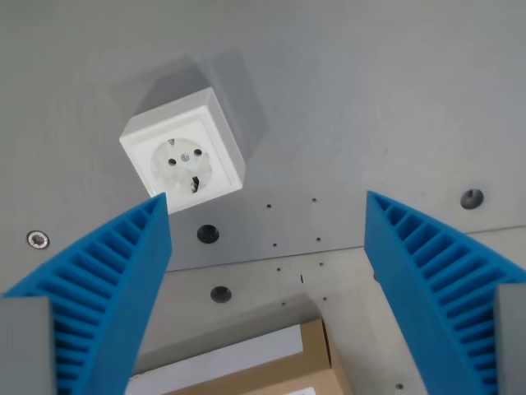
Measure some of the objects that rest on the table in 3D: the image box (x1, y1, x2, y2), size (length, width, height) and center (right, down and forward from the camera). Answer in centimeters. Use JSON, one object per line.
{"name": "white power socket", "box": [120, 88, 246, 213], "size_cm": [6.3, 6.2, 5.0], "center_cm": [-5.2, -3.4, 34.4]}

